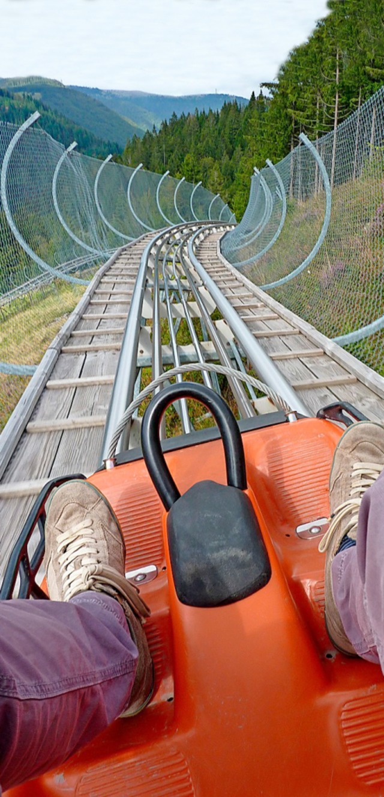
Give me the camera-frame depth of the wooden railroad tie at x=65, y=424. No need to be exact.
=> 303 cm
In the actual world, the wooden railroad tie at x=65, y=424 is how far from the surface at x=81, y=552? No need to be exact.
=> 146 cm
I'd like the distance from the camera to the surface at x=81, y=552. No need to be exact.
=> 162 cm
